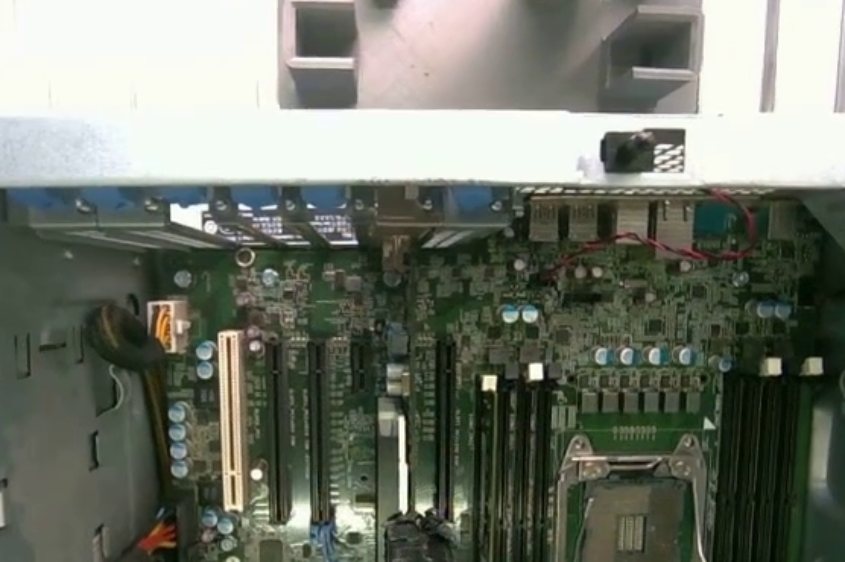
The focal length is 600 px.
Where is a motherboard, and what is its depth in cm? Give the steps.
Location: (515, 389)
Edge pixels: (170, 412), (799, 418)
Size in the image = sqrt((799 - 170)^2 + (418 - 412)^2) = 629 px
Physical size ≈ 31.0 cm
Distance from the camera = focal length * physical size / size in the image = 600 * 31.0 / 629 = 29.6 cm
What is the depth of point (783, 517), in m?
0.302
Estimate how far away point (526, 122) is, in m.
0.135
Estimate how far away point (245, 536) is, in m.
0.298
